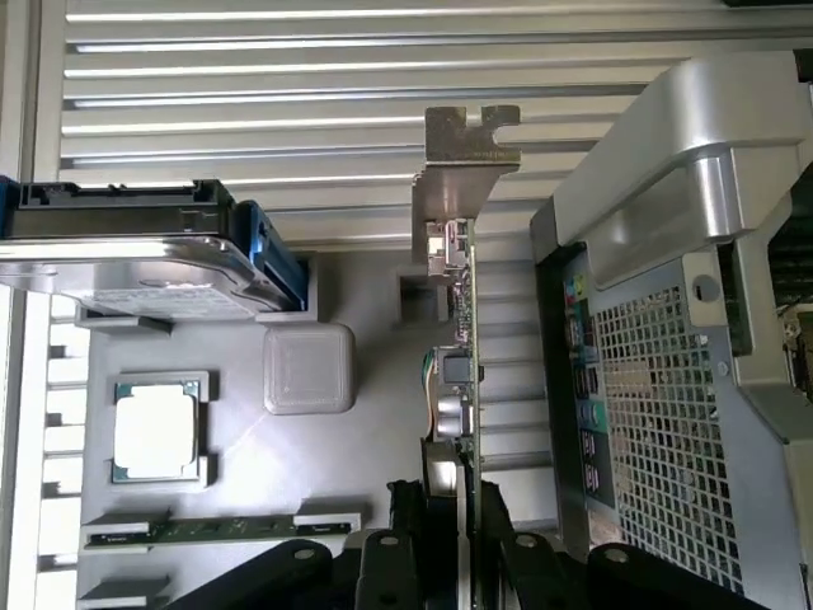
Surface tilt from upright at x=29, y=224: 86 degrees
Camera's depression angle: 79 degrees
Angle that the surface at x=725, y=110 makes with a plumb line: 82 degrees
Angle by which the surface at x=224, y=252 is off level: 80 degrees
